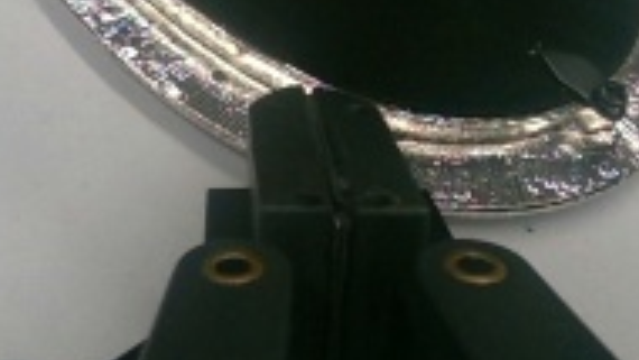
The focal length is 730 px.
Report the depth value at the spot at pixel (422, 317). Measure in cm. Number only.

6.9

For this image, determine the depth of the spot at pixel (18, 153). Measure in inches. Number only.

4.3

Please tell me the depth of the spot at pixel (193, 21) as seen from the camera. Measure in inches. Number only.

4.1

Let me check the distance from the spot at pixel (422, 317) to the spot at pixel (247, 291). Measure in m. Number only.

0.016

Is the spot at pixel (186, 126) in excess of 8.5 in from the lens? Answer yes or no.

no

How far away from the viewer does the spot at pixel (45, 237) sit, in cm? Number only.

10.5

